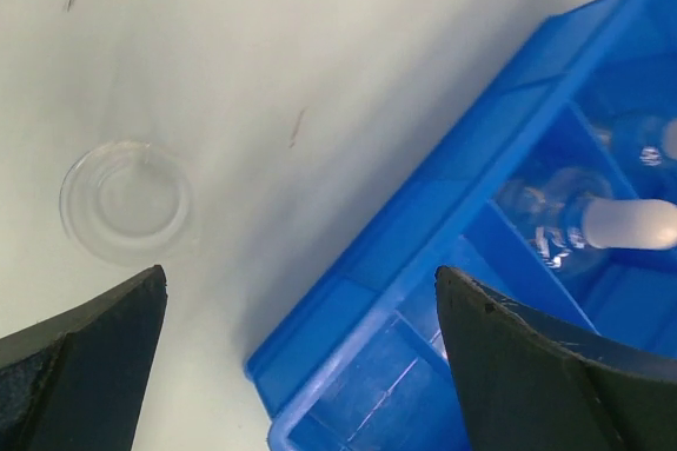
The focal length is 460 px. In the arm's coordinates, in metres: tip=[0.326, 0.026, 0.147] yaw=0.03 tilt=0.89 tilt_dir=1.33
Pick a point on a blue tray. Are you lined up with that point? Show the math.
Blue tray: at (351, 399)
Spot straight below the gripper: (232, 245)
Offset right in the picture ≈ 0.080 m
Offset up in the picture ≈ -0.106 m
Picture right, in the arm's axes = (cos(yaw), sin(yaw)) = (cos(0.03), sin(0.03)) = (1.000, 0.030)
Picture up, in the arm's axes = (-sin(yaw), cos(yaw)) = (-0.030, 1.000)
Move = offset right × picture right + offset up × picture up = 0.080 × (1.000, 0.030) + (-0.106) × (-0.030, 1.000) = (0.083, -0.104) m
Goal = tip + move = (0.326, 0.026) + (0.083, -0.104) = (0.409, -0.078) m
Distance to move = √(0.083² + (-0.104)²) = 0.133 m
Lined up (within 0.02 m)? 0.133 ≥ 0.02, so no
